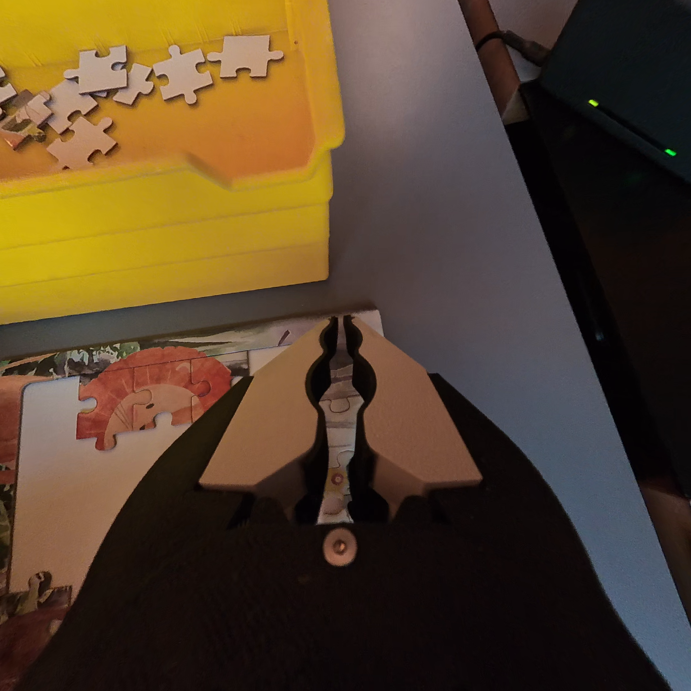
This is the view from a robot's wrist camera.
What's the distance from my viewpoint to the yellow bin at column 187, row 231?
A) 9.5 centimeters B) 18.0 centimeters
A
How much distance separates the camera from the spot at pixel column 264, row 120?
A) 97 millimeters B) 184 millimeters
B
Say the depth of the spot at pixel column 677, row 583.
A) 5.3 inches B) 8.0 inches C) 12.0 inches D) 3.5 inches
A
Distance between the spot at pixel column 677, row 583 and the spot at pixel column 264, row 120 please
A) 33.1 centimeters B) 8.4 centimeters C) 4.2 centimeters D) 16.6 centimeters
A
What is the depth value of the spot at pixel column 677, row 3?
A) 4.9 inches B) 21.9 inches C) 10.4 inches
A
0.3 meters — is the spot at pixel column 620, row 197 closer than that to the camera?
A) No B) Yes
B
